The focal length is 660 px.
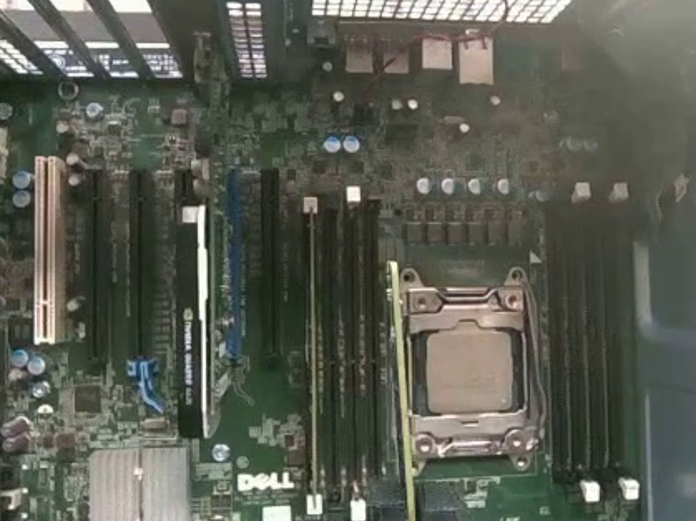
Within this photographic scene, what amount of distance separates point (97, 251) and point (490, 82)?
20.1 centimetres

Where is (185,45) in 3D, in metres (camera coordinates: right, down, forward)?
(-0.066, -0.088, 0.269)

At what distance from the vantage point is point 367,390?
323 millimetres

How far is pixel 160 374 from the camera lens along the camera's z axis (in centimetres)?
31.6

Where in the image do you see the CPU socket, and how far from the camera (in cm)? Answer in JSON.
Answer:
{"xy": [469, 369], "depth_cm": 32.3}

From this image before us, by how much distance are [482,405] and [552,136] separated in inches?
5.64

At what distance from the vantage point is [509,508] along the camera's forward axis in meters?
0.329

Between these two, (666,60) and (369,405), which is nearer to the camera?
(666,60)

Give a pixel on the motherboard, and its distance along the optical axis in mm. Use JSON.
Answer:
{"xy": [274, 483], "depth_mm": 319}

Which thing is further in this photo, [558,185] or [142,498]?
[558,185]

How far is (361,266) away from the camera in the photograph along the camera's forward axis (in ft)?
1.071

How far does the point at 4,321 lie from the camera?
30.9 centimetres

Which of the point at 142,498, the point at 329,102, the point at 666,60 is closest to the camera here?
the point at 666,60

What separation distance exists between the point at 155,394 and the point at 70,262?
0.074 metres

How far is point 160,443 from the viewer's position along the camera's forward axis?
1.034ft

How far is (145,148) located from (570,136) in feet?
0.708

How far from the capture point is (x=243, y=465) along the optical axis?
1.046 ft

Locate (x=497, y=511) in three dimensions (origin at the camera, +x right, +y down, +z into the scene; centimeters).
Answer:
(7.5, 12.7, 32.8)

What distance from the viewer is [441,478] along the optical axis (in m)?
0.327
